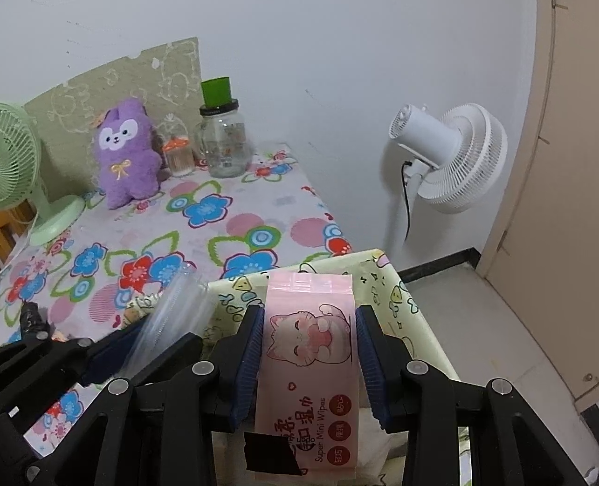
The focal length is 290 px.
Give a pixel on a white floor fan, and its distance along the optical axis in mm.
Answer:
(451, 155), 560 mm

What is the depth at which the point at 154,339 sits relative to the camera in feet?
0.397

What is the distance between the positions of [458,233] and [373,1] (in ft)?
3.073

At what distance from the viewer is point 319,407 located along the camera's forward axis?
0.319 feet

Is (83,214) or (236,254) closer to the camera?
(236,254)

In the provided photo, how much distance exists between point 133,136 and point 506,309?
4.779ft

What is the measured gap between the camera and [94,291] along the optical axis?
0.321m

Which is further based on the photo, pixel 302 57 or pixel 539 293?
pixel 539 293

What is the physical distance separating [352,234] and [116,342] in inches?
32.68

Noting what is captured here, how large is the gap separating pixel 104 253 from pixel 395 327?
0.427m

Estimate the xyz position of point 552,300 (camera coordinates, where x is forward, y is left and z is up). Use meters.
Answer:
(0.767, -0.966, -0.226)

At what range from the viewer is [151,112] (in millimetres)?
521

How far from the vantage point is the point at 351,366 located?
0.345ft

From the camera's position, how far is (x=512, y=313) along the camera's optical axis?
1.004 metres

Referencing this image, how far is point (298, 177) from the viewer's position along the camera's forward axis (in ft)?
1.654

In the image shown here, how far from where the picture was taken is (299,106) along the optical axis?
1.999 feet

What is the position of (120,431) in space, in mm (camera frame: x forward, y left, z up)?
(49, 45, -46)

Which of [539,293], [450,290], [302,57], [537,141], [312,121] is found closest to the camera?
[302,57]
